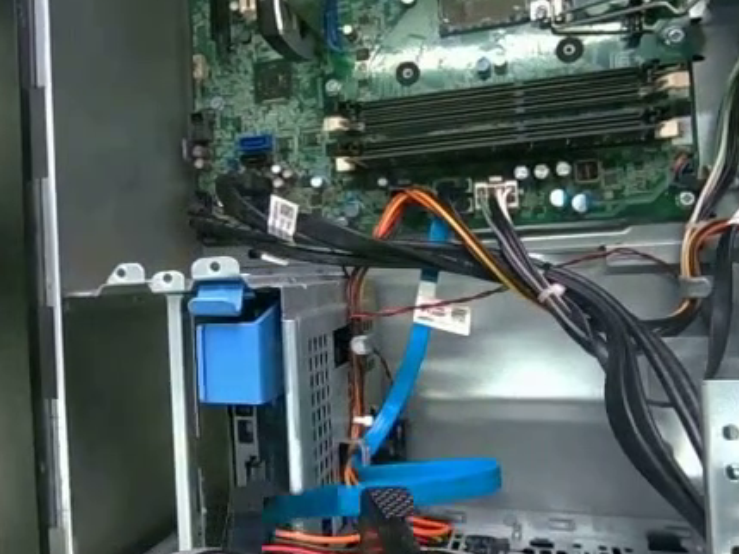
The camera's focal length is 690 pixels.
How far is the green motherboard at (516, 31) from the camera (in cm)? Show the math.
Real size ≈ 24.7 cm
Endpoints: (193, 31), (695, 31)
Apparent size = 695 - 193 = 502 px
Distance from the camera = focal length × real size / apparent size = 690 × 24.7 / 502 = 34.0 cm
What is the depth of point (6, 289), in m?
0.234
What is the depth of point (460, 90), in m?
0.326
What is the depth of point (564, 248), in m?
0.319
